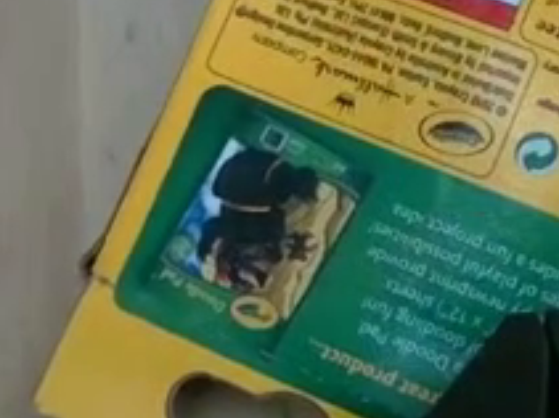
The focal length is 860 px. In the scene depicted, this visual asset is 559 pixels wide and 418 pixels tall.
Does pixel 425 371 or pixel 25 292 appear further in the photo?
pixel 25 292

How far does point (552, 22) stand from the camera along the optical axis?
10.0cm

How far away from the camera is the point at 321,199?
103mm

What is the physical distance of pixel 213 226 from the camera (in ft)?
0.349

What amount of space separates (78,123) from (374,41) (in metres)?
0.045

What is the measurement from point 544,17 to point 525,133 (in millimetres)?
15

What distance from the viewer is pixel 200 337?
0.104 metres

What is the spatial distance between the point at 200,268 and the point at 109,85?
3.6 centimetres

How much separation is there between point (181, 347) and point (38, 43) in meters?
0.054

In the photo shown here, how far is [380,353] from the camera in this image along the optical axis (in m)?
0.098

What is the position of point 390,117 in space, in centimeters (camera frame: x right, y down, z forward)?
(1.3, -1.1, 10.2)

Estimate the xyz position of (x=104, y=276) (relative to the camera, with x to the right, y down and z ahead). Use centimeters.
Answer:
(-2.0, 0.8, 11.0)

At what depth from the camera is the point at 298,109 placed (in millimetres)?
106

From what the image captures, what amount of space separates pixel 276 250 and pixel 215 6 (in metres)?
0.032

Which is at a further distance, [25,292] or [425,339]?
[25,292]

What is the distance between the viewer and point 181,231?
0.353 ft

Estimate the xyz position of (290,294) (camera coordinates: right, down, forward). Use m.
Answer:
(0.002, 0.010, 0.101)

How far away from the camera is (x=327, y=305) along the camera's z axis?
0.100m

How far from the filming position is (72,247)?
0.118 metres

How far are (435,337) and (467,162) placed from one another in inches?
0.81
